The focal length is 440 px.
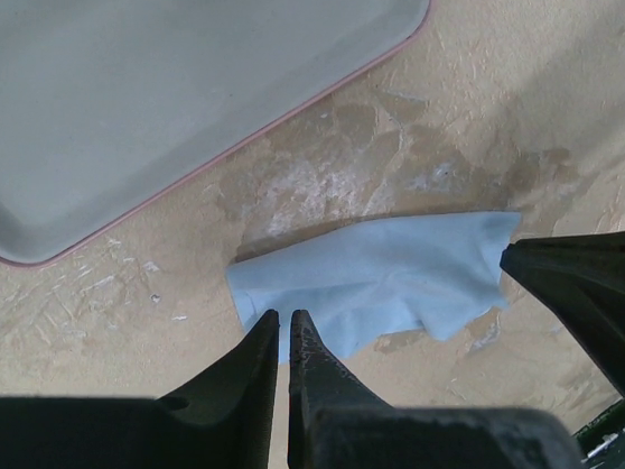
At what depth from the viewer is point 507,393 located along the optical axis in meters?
0.259

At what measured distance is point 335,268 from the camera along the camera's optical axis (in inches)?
7.09

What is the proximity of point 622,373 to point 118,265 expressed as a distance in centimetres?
18.5

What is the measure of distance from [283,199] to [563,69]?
0.418 ft

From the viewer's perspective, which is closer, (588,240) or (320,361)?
(320,361)

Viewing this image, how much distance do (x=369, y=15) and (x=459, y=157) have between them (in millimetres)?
69

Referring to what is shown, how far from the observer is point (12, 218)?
14.1 cm

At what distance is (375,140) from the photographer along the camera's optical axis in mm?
169

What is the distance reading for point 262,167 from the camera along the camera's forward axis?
0.528 ft

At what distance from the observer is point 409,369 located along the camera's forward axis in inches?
8.91

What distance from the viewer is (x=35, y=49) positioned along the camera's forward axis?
0.127 meters

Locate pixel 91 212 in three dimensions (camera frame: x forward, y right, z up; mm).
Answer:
(145, -74, 7)

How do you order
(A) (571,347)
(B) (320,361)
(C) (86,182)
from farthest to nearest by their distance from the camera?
(A) (571,347) > (C) (86,182) > (B) (320,361)

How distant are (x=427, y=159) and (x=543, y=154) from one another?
0.059 meters

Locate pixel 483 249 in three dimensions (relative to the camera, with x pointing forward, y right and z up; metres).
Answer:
(0.201, 0.079, -0.007)

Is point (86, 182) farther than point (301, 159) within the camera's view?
No

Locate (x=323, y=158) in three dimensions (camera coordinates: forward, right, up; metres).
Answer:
(0.166, 0.004, 0.029)

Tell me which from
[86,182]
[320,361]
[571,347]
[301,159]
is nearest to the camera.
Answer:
[320,361]

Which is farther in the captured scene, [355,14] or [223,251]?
[223,251]

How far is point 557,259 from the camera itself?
0.153 m

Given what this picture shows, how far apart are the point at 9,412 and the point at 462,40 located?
6.89 inches

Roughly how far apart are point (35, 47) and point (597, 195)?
0.241 metres

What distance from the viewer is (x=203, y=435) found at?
4.1 centimetres
